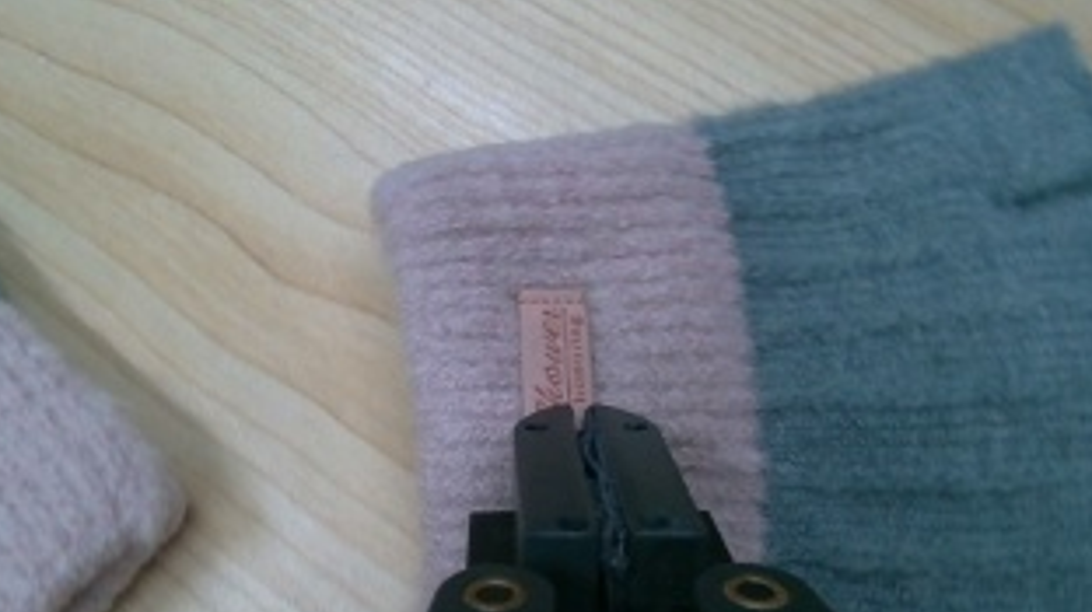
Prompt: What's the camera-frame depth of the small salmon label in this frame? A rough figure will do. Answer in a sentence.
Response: In camera coordinates, the small salmon label has a depth of 11 cm.

